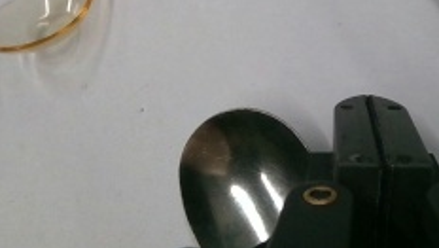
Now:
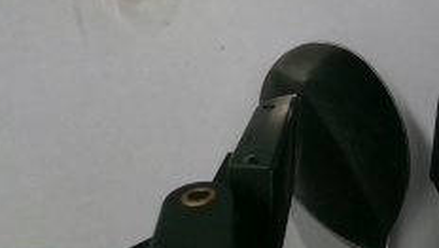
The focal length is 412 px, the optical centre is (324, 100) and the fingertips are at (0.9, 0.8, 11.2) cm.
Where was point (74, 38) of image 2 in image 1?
out of view
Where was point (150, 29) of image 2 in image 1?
[68, 94]
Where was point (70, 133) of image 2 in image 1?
out of view
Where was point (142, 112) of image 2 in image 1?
[58, 185]
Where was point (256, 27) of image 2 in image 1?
[176, 86]
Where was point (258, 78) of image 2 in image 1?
[177, 143]
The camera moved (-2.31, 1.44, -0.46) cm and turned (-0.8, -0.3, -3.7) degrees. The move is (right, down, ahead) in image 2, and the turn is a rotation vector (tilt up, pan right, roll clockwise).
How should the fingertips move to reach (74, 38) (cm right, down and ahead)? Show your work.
Same point in image 1: out of view, so can't triangulate
Depth by eye ≈ 13.6 cm
Right of the camera = (x - centre x) · depth / focal length = (74 - 324) · 13.6 / 412 = -8.3 cm
Down from the camera = (y - centre y) · depth / focal length = (38 - 100) · 13.6 / 412 = -2.0 cm
Offset = (right, down, depth) - fingertips = (-8.3, -2.0, 13.6) - (0.9, 0.8, 11.2) = (-9.2, -2.8, 2.4) cm
Would closing now pinch that exact spot? no
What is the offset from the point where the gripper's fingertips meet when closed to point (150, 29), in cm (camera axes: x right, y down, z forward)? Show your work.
Same point in image 1: (68, 94)
Lens distortion: small
With the camera's turn undone = (68, 94) rotated by (0.8, 0.3, 3.7) degrees = (72, 72)
Disparity in x = 72 - 150 = -78 px
Pixels from centre = 72 - 324 = -252 px
Depth = (focal length · move right - pixels from centre · move ahead) / disparity = (412 · (-2.31) - (-252) · (-0.46)) / (-78) = (-951.72 - 115.92) / (-78) = -1067.64 / (-78) = 13.7 cm
Right of the camera = (x - centre x) · depth / focal length = (150 - 324) · 13.7 / 412 = -5.8 cm
Down from the camera = (y - centre y) · depth / focal length = (29 - 100) · 13.7 / 412 = -2.4 cm
Offset = (right, down, depth) - fingertips = (-5.8, -2.4, 13.7) - (0.9, 0.8, 11.2) = (-6.7, -3.2, 2.5) cm
Would closing now pinch that exact spot? no
